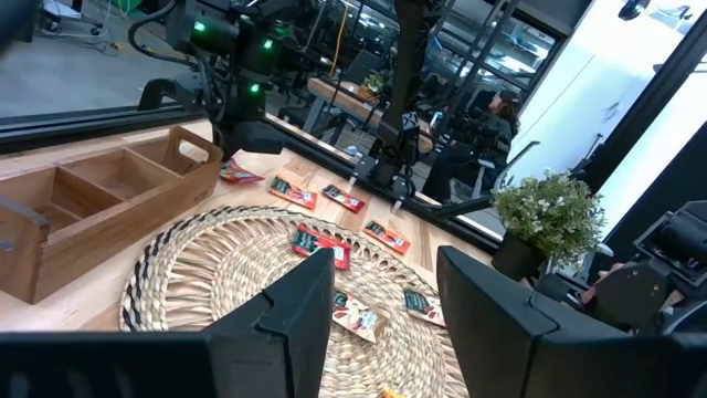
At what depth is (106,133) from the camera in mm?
459

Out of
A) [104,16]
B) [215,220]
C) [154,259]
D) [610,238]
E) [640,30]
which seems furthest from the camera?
[104,16]

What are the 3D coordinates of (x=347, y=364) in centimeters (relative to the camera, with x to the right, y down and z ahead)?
(-0.7, 14.2, 31.5)

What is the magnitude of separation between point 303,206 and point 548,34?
408.6 cm

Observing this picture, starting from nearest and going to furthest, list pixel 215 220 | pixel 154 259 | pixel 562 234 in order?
pixel 154 259 < pixel 215 220 < pixel 562 234

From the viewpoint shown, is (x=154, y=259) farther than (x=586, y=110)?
No

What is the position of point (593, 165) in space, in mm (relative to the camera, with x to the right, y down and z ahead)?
(433, -68, 646)

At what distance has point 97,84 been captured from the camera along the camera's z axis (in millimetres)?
2713

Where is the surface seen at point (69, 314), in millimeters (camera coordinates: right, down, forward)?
(-196, 76, 242)

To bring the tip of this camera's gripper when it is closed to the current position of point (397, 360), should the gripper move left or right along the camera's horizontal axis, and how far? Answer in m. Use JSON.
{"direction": "right", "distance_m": 0.030}

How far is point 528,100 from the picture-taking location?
3718mm

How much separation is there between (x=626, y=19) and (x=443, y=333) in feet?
13.833

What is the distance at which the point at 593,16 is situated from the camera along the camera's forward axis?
11.178ft

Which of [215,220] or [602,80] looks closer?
[215,220]

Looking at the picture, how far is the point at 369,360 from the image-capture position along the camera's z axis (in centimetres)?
33.1

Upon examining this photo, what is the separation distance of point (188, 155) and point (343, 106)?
159.4cm

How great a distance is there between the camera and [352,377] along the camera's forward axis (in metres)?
0.305

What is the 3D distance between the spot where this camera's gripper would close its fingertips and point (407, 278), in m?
0.403

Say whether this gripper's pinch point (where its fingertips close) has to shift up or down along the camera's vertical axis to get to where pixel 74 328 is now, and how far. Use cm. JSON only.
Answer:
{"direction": "down", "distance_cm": 6.4}

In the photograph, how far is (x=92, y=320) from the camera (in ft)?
0.804

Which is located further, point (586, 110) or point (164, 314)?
point (586, 110)

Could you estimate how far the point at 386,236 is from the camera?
59.3 cm

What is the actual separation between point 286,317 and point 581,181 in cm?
67.9

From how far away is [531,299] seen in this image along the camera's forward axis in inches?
2.79

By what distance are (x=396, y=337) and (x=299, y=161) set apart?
43.2cm

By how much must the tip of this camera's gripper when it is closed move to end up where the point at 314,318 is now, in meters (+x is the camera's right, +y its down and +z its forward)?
(-0.019, 0.006, -0.032)

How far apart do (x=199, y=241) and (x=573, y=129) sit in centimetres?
408.5
